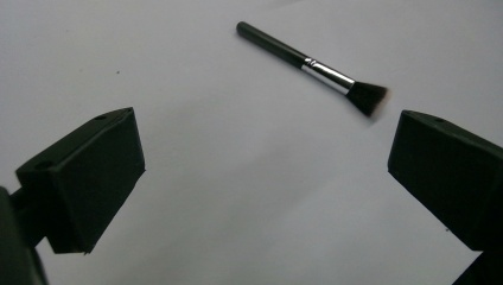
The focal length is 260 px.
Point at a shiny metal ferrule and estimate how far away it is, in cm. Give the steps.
Position in the image: (322, 71)
Opposite edges: (305, 62), (350, 88)
Apparent span = √((350 - 305)² + (88 - 62)²) = 52 px
Actual span ≈ 4.5 cm
Depth = focal length · actual span / apparent span = 260 · 4.5 / 52 = 22.5 cm
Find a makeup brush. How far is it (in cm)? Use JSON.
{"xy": [365, 94], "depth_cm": 21.4}
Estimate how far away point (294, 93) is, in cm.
21.8
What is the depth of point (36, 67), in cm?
20.0
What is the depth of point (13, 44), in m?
0.21
